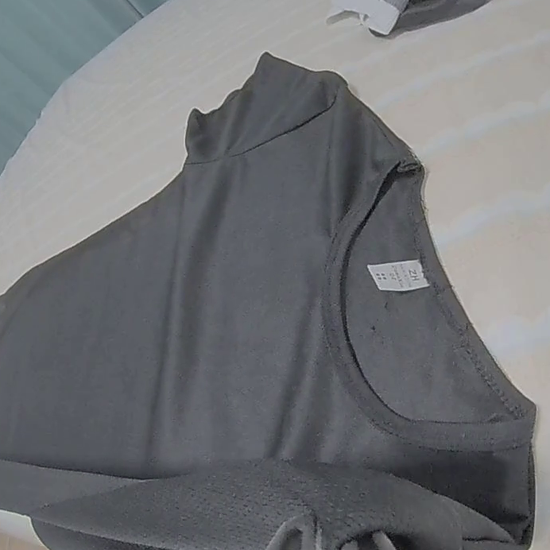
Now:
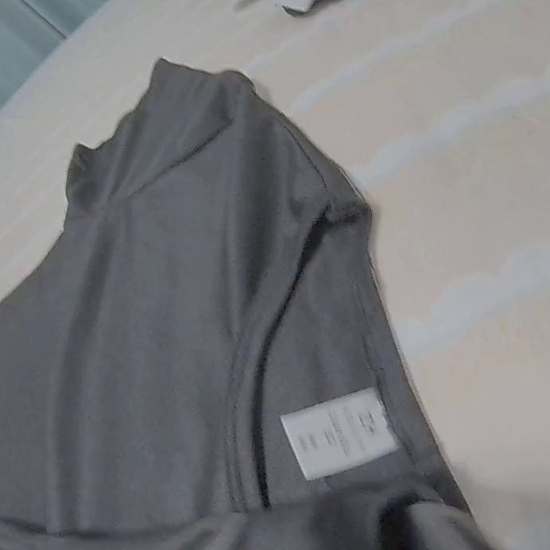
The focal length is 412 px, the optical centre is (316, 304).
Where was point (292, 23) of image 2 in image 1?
[375, 41]
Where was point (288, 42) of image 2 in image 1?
[371, 56]
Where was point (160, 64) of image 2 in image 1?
[265, 57]
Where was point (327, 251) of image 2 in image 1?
[395, 189]
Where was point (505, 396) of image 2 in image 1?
[490, 267]
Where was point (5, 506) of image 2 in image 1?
[117, 364]
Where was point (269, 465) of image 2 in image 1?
[350, 305]
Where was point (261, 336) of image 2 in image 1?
[350, 236]
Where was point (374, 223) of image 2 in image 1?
[425, 179]
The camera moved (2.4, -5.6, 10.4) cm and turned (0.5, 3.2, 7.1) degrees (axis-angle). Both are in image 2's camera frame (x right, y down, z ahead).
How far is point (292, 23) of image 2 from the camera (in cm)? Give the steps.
In image 1: (375, 41)
Lens distortion: too large to triangulate
Depth by eye ≈ 27.2 cm
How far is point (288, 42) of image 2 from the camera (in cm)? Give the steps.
In image 1: (371, 56)
Lens distortion: too large to triangulate
Depth by eye ≈ 25.9 cm
